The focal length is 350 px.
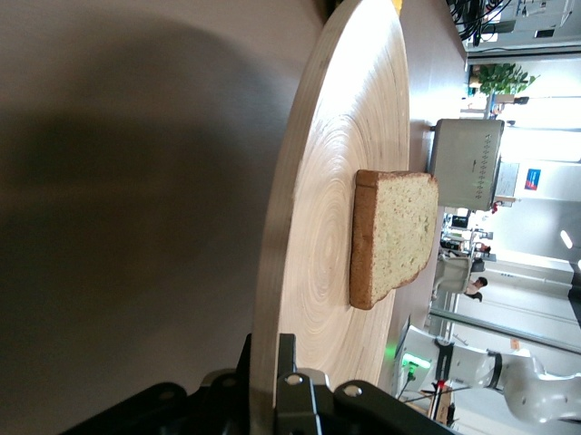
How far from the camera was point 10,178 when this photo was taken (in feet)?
0.453

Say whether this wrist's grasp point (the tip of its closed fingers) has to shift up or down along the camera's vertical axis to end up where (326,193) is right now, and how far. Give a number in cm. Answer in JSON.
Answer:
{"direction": "up", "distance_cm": 7.9}

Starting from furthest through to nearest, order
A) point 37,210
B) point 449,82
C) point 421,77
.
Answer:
point 449,82
point 421,77
point 37,210

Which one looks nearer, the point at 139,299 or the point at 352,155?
the point at 139,299

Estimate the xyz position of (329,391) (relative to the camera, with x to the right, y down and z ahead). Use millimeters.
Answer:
(12, 57, 118)

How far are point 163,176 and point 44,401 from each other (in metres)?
0.124

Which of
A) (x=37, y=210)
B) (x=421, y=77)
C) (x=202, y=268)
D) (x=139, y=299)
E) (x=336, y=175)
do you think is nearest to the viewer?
(x=37, y=210)

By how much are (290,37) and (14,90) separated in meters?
0.219

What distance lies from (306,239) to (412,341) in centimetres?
101.5

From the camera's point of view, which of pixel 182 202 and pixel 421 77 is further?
pixel 421 77

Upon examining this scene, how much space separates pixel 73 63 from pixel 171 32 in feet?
0.201

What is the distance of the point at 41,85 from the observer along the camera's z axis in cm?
14.2

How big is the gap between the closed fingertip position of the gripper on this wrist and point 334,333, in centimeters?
10.3

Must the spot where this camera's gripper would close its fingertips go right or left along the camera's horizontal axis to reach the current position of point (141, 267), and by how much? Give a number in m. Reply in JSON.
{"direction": "left", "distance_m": 0.076}

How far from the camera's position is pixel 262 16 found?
0.260m

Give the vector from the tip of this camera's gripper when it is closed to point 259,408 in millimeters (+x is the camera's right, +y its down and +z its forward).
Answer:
(0, -5, -58)

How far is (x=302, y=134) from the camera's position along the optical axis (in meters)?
0.116

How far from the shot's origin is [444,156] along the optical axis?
0.959 meters

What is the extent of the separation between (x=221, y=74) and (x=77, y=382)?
197 mm

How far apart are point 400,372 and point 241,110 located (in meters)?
1.025

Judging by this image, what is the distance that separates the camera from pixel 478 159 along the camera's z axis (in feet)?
3.003

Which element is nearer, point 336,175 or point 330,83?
point 330,83

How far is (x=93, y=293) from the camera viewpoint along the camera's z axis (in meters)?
0.176

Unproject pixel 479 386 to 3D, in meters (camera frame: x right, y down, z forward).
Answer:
(0.537, 0.477, 1.005)

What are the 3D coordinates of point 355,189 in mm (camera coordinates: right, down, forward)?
(46, -23, 260)

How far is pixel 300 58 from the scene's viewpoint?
1.034 feet

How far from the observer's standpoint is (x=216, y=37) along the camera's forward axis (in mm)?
222
